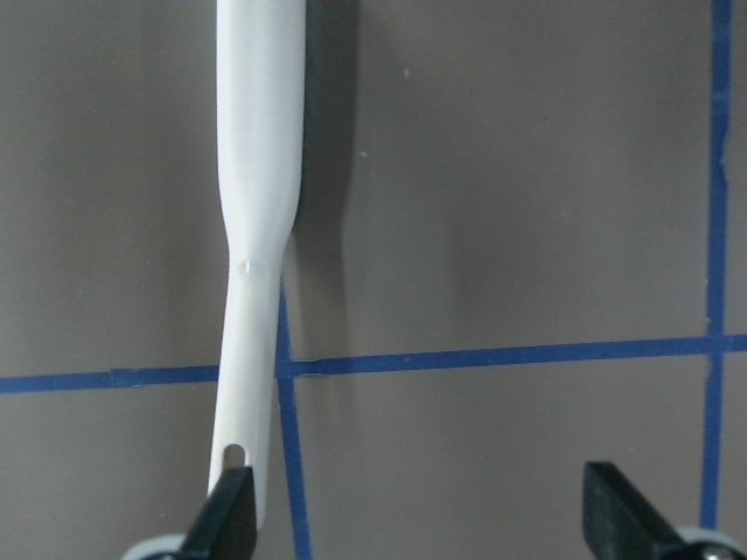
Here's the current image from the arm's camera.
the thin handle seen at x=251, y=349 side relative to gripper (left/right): Left.
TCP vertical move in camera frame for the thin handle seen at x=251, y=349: Up.
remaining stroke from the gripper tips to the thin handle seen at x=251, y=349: 9.0 centimeters.
